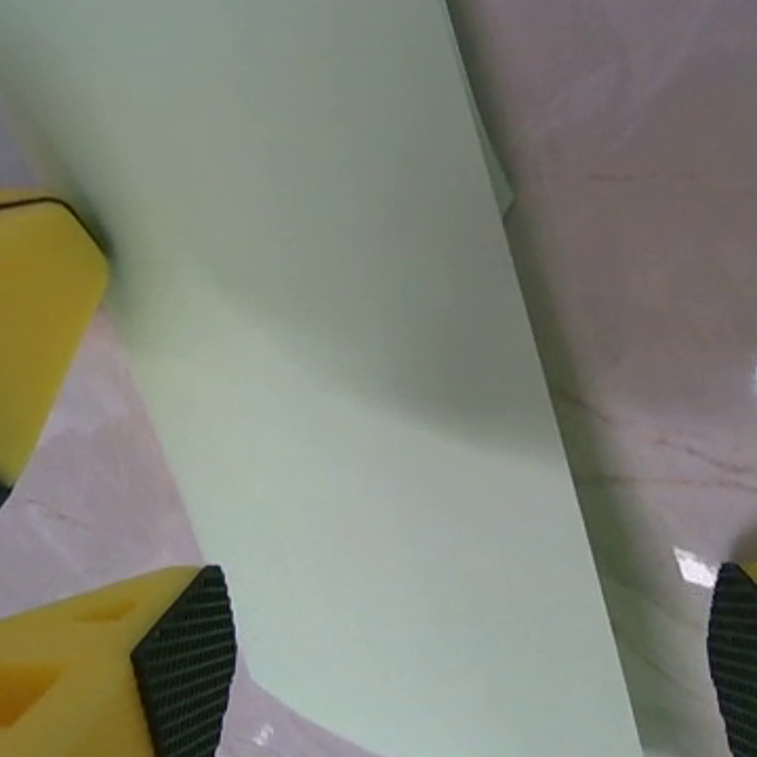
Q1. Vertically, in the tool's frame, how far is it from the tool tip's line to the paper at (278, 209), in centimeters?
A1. Up 3.4 cm

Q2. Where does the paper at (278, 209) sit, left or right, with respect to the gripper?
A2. Left

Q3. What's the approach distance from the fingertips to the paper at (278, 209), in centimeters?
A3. Approximately 3.5 cm

